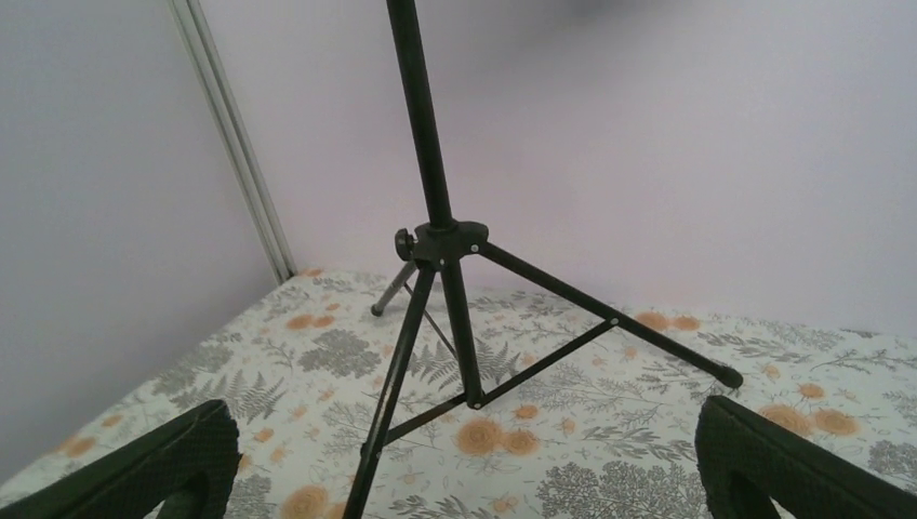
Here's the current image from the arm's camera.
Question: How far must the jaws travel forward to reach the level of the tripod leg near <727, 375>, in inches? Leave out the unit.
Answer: 11.7

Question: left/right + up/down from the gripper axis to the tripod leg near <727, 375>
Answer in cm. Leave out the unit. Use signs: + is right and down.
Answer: (25.3, 22.3)

